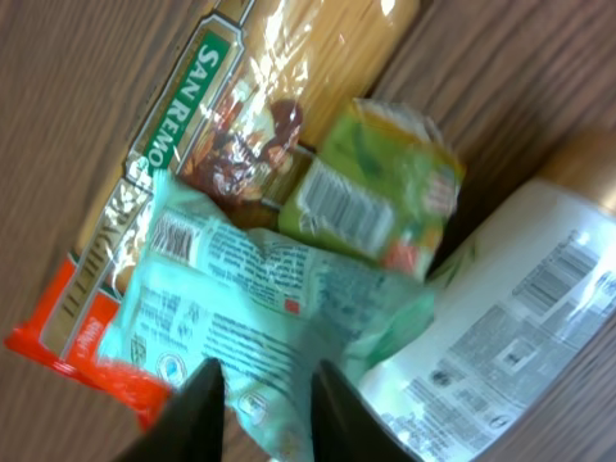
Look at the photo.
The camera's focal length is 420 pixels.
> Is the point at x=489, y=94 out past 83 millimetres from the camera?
Yes.
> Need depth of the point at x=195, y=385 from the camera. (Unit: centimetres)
The point at x=195, y=385 sits about 7.6 centimetres away.
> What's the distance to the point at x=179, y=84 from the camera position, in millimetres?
Maybe 172 millimetres.
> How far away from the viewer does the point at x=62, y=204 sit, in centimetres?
Close to 22.5 centimetres.
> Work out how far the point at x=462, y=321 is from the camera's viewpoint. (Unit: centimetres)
17.2 centimetres.
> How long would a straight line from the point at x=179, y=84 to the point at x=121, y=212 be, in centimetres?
Estimated: 6.2 centimetres.
